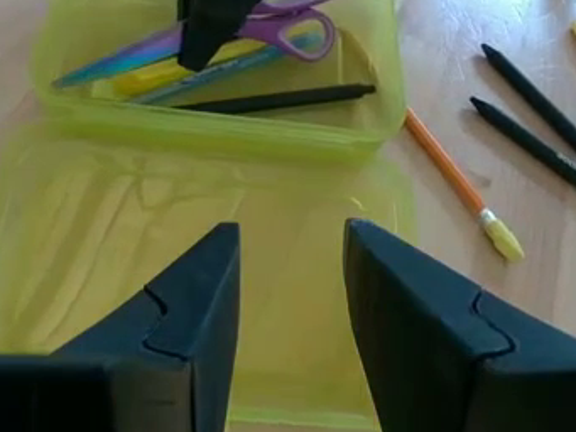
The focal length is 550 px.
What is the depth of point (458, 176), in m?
0.34
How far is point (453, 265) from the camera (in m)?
0.31
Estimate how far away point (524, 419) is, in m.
0.05
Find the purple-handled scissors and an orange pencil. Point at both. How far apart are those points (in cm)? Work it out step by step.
Purple-handled scissors: at (279, 16), depth ≈ 34.9 cm
Orange pencil: at (504, 243), depth ≈ 31.3 cm
Difference across the image ≈ 18.8 cm
Depth difference = 34.9 - 31.3 = 3.6 cm
Distance = √(difference across the image² + depth difference²) = √(18.8² + 3.6²) = 19.1 cm
